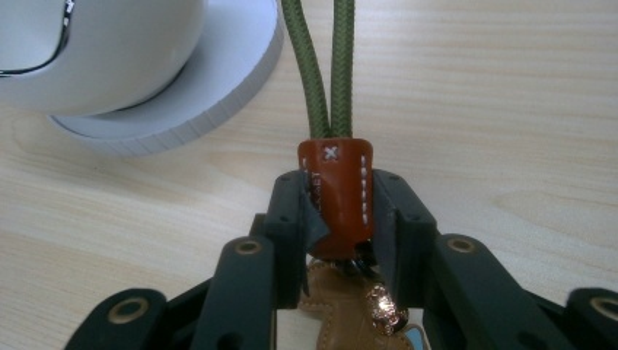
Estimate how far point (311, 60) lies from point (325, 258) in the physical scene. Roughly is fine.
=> 6 cm
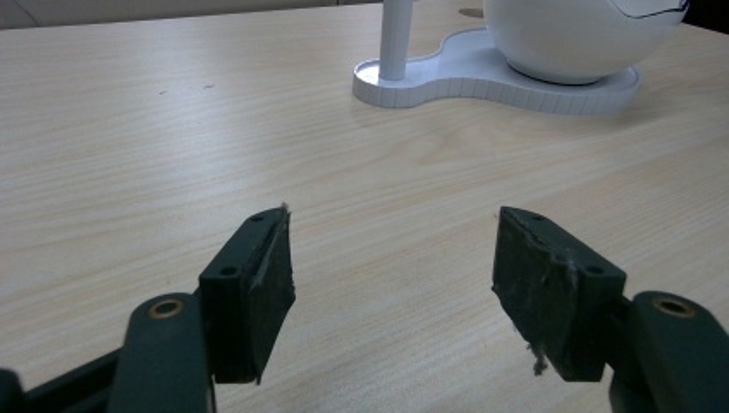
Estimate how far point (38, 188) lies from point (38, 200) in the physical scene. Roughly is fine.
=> 1 cm
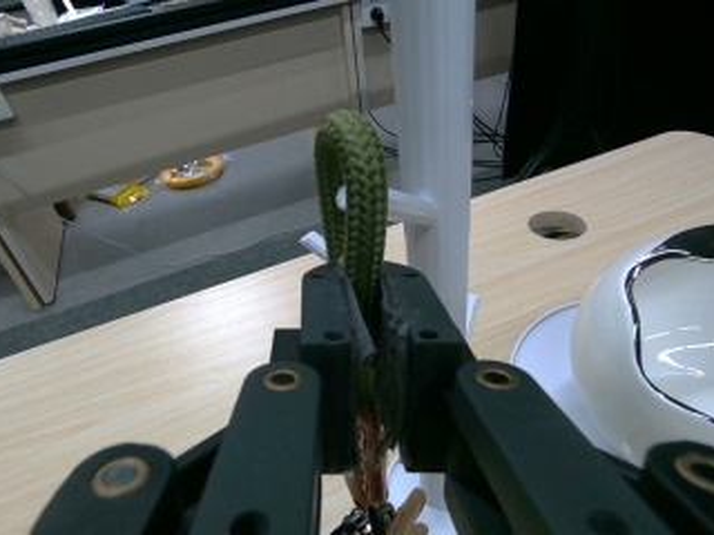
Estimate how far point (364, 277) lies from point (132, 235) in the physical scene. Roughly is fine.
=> 185 cm
